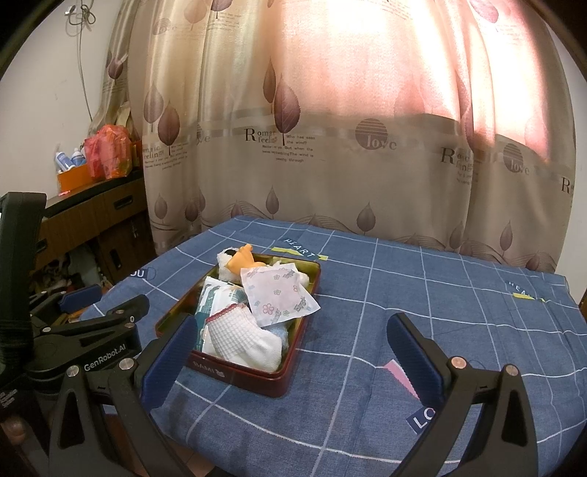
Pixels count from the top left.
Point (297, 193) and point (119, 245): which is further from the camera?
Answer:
point (119, 245)
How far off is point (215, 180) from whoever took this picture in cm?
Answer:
around 70.1 centimeters
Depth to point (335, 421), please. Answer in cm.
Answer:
around 18.3 centimeters
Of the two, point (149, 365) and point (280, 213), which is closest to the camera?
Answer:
point (149, 365)
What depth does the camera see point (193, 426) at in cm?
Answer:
around 16.7 centimeters
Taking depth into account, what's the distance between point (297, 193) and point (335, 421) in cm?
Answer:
around 57.2 centimeters
